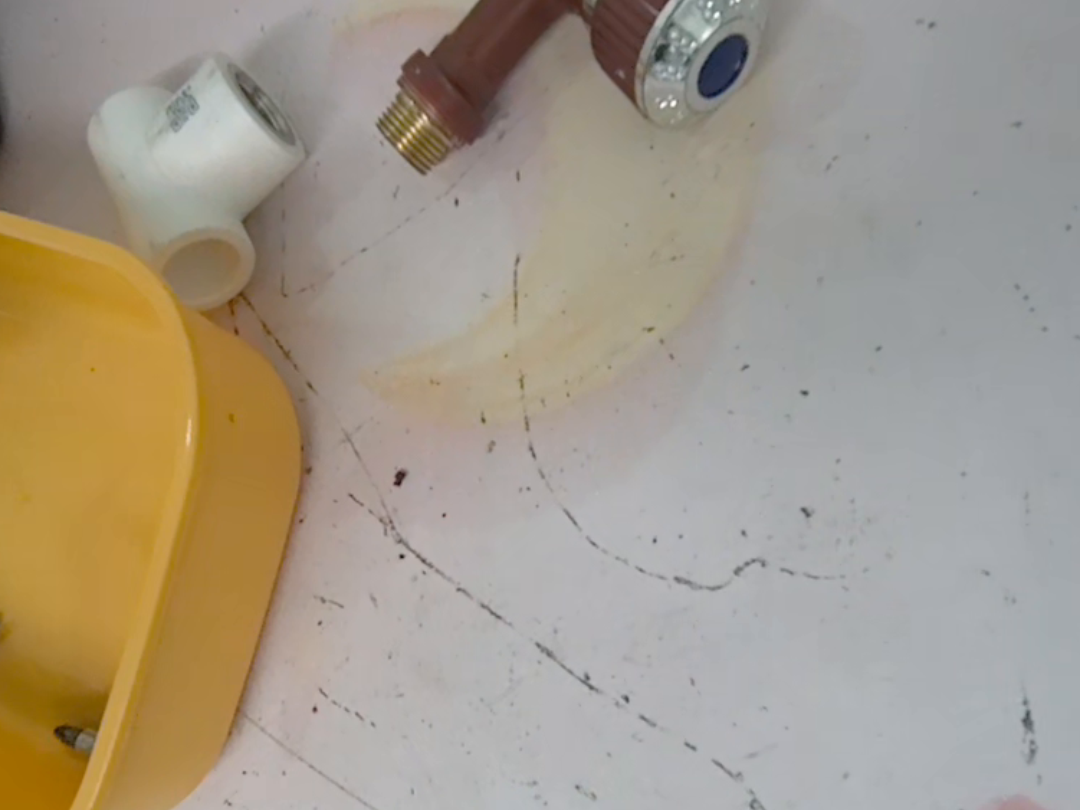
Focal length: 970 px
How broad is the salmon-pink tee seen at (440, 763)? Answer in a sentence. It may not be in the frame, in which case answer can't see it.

can't see it

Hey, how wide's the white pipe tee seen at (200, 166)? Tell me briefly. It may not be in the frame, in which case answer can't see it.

Just about 0.058 m.

